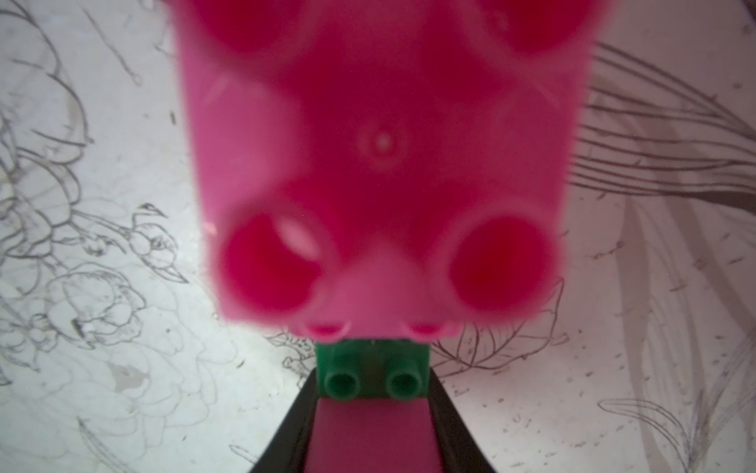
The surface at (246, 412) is 0 centimeters above the table.
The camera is 8 centimeters above the table.
